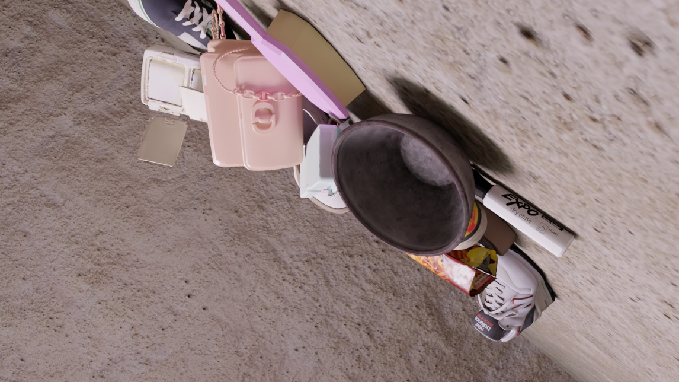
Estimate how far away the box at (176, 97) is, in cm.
83.9
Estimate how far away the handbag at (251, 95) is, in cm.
70.7
